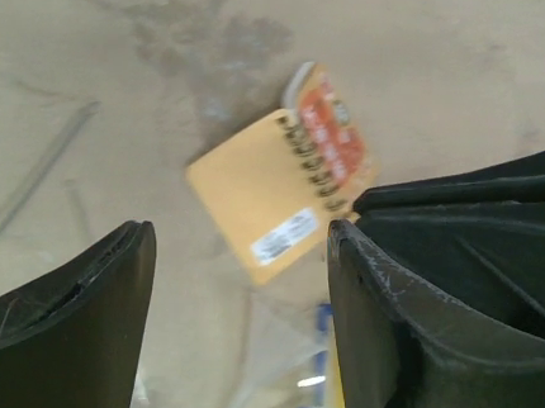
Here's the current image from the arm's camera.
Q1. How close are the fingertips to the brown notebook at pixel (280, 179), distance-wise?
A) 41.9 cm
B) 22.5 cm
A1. B

